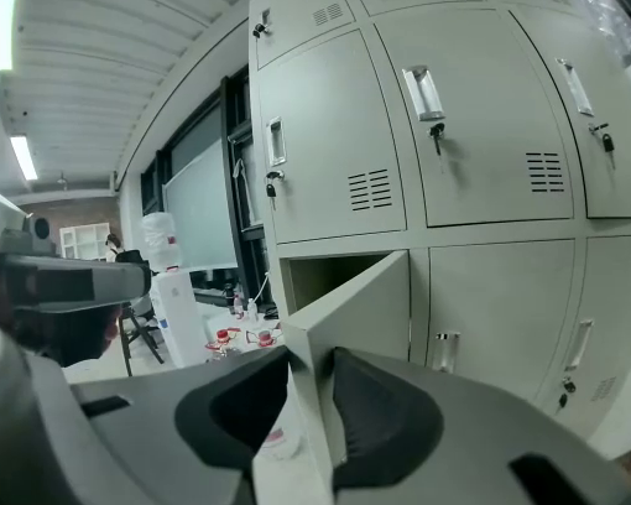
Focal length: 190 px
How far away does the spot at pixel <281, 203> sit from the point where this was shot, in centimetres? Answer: 38
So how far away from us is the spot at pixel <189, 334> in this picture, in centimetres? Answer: 124
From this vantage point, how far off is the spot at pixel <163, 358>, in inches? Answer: 55
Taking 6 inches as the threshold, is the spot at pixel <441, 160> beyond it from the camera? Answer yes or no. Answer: yes
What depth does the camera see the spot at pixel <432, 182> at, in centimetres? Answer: 25
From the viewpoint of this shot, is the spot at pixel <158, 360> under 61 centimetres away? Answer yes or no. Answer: no
